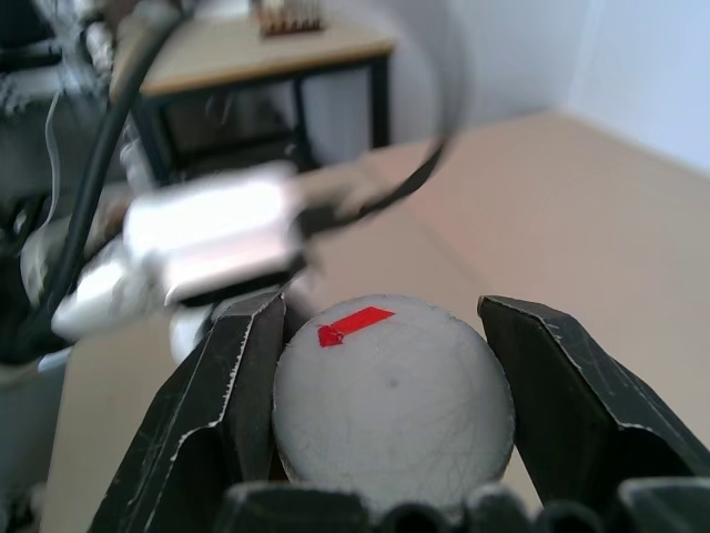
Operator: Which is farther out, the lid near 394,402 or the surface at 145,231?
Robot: The surface at 145,231
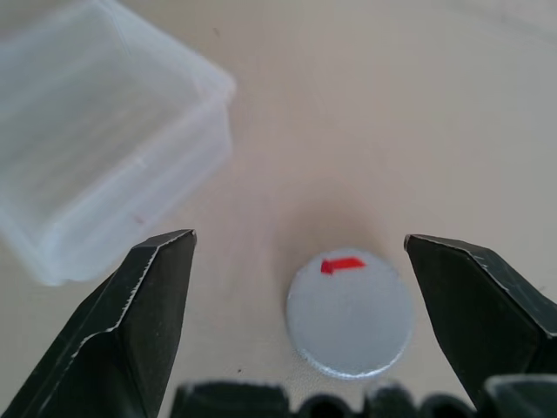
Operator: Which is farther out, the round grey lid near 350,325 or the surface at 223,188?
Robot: The surface at 223,188
